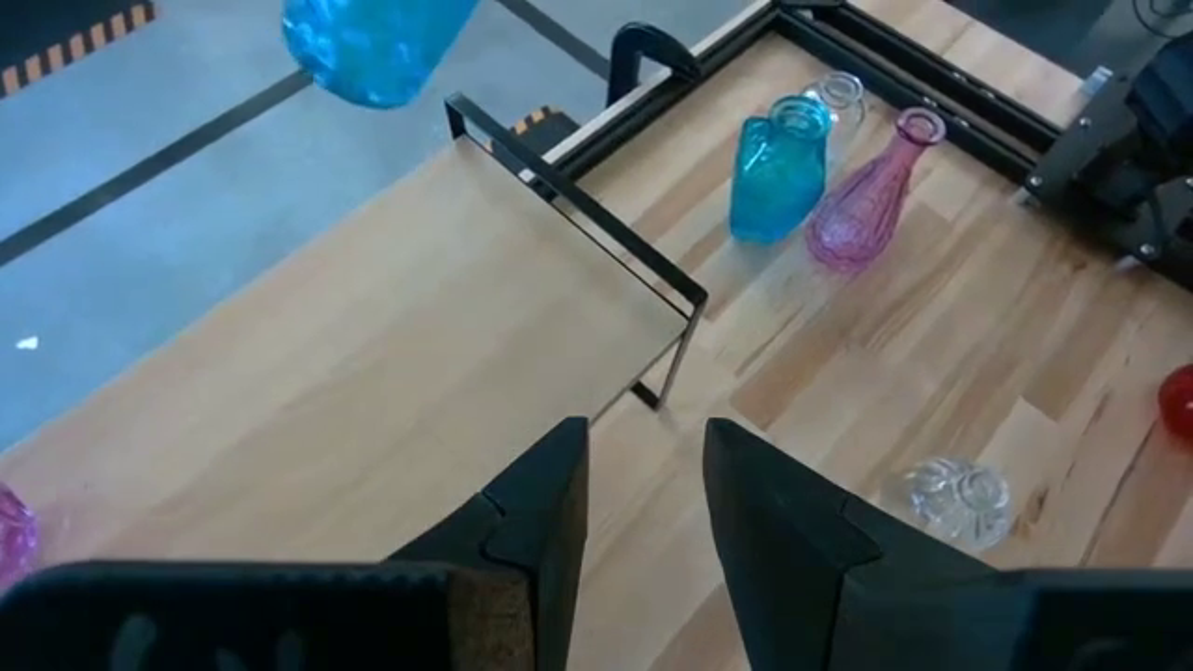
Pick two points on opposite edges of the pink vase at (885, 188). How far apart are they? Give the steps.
Physical size ≈ 14.5 cm
Edge pixels: (819, 260), (944, 126)
Size in the image = sqrt((944 - 819)^2 + (260 - 126)^2) = 183 px
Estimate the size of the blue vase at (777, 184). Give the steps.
Physical size ≈ 12.3 cm
Edge pixels: (772, 242), (786, 97)
Size in the image = sqrt((786 - 772)^2 + (242 - 97)^2) = 146 px
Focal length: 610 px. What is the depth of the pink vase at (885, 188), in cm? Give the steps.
Distance = focal length * physical size / size in the image = 610 * 14.5 / 183 = 48.3 cm
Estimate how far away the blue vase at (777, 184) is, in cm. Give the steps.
Distance = focal length * physical size / size in the image = 610 * 12.3 / 146 = 51.4 cm
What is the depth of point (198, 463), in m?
0.300
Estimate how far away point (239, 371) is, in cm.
32.1
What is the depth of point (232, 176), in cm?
156.8
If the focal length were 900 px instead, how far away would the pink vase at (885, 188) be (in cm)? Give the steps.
Distance = focal length * physical size / size in the image = 900 * 14.5 / 183 = 71.3 cm
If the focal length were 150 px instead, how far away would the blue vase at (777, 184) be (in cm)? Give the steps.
Distance = focal length * physical size / size in the image = 150 * 12.3 / 146 = 12.6 cm
